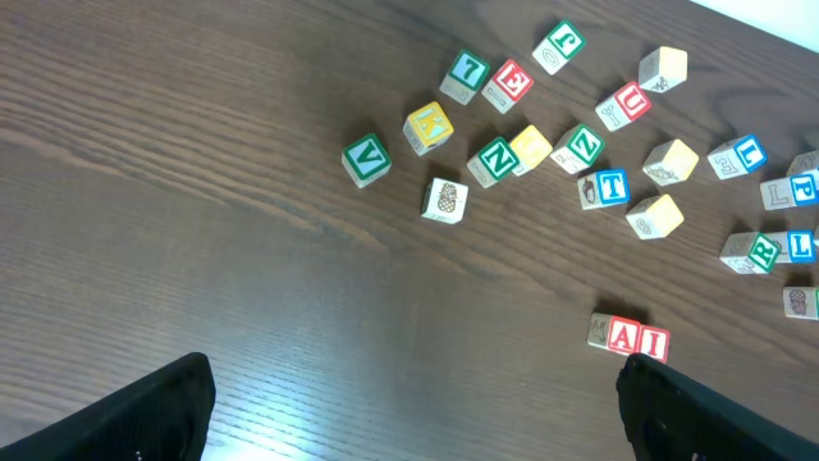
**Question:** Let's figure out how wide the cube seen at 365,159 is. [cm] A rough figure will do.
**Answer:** Close to 4 cm.

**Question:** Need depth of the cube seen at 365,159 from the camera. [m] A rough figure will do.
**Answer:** I'd say 0.34 m.

